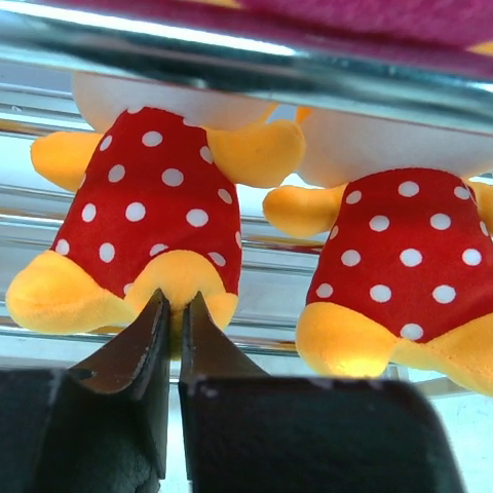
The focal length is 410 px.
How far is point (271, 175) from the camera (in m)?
0.17
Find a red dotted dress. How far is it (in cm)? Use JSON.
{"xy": [409, 259], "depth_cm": 16.9}
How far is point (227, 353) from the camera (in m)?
0.09
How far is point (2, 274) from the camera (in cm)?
38.2
